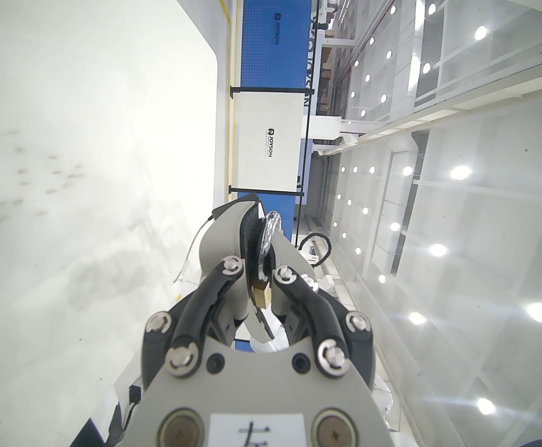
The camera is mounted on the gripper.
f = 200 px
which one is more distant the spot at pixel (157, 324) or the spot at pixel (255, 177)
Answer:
The spot at pixel (255, 177)
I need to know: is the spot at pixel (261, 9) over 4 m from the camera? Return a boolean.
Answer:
False
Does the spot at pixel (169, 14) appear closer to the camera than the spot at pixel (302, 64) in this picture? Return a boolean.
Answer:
True
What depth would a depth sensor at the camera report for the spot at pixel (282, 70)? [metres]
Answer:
~2.43 m
